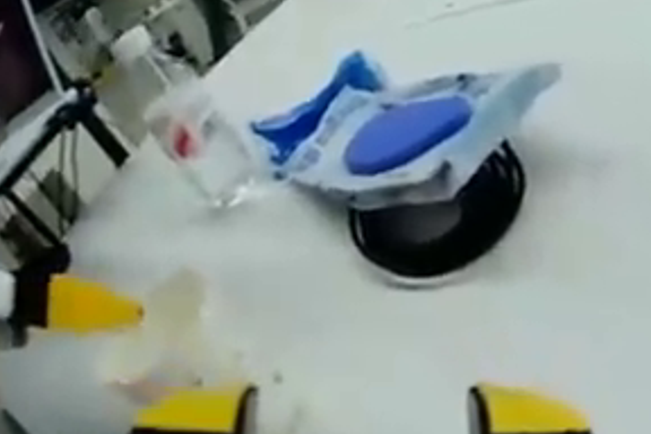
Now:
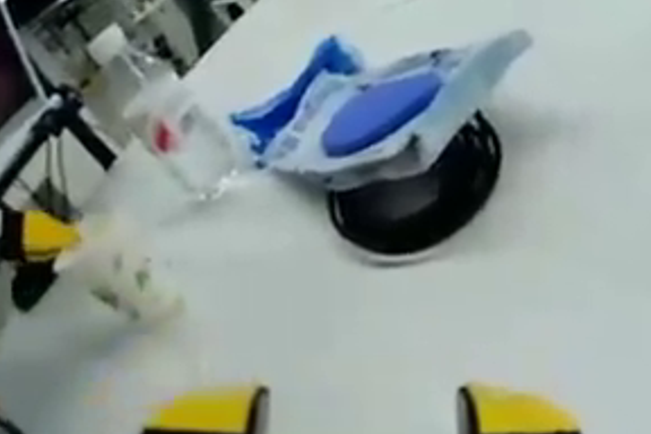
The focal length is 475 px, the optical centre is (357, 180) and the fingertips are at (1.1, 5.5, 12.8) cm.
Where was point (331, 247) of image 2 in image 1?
[351, 265]
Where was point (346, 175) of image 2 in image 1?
[372, 195]
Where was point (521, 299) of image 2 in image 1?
[540, 326]
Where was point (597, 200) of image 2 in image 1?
[619, 232]
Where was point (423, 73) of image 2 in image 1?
[449, 97]
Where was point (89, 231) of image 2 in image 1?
[104, 233]
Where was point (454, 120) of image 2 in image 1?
[482, 149]
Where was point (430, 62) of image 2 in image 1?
[456, 85]
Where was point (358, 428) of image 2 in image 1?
out of view
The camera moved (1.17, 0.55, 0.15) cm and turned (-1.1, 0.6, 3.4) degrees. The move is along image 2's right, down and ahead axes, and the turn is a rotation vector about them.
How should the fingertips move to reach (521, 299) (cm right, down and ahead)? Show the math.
Match in image 1: (540, 326)
Lens distortion: too large to triangulate
Depth ≈ 19.8 cm
Right of the camera ≈ 7.3 cm
Down from the camera ≈ 5.3 cm
From the fingertips = (right, down, depth) - fingertips = (7.3, 5.3, 19.8) - (1.1, 5.5, 12.8) = (6.2, -0.2, 7.0) cm
Between the fingers? no
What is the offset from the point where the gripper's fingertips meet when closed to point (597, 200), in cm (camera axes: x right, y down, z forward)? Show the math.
Match in image 1: (619, 232)
Lens distortion: too large to triangulate
Depth ≈ 21.3 cm
Right of the camera ≈ 11.8 cm
Down from the camera ≈ 1.0 cm
From the fingertips = (right, down, depth) - fingertips = (11.8, 1.0, 21.3) - (1.1, 5.5, 12.8) = (10.7, -4.5, 8.5) cm
Between the fingers? no
